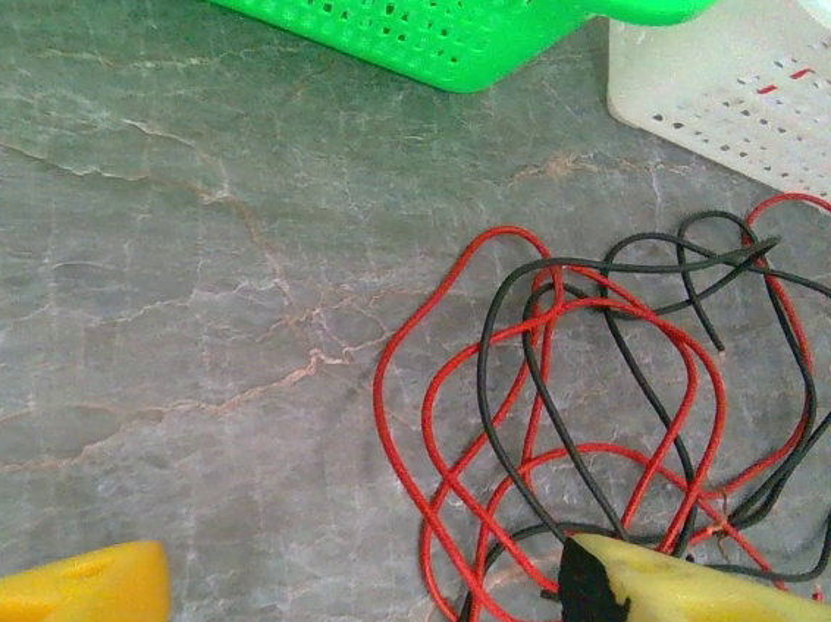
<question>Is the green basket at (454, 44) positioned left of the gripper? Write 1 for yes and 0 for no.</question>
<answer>0</answer>
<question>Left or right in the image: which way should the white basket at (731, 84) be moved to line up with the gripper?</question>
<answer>left</answer>
